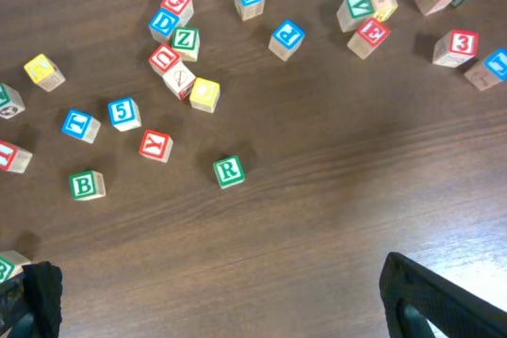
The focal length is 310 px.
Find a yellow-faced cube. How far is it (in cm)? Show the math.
Location: (205, 89)
Edge pixels: (200, 110), (209, 81)
Apparent size = √((209 - 200)² + (110 - 81)²) = 30 px
True size ≈ 3.7 cm
Depth = focal length · true size / apparent size = 310 · 3.7 / 30 = 38.2 cm
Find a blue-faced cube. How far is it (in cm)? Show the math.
Location: (289, 34)
Edge pixels: (276, 31), (296, 49)
Apparent size = √((296 - 276)² + (49 - 31)²) = 27 px
True size ≈ 3.3 cm
Depth = focal length · true size / apparent size = 310 · 3.3 / 27 = 37.9 cm
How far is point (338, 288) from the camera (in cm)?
36.4
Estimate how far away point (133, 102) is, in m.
0.384
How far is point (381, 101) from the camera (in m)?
0.393
